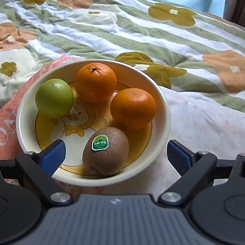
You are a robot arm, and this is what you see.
1. How broad is the stickered kiwi at (106, 154) in inches? Tell me briefly.
That'd be about 1.8in.
2. For my lab report, what is the width of the green apple at (54, 98) in inches? Tell me briefly.
Just about 2.1in.
3. If you stretched a string from the cream bowl at (163, 104) straight to the stickered kiwi at (106, 154), how long would it be in inches? Tell me briefly.
It's about 4.2in.
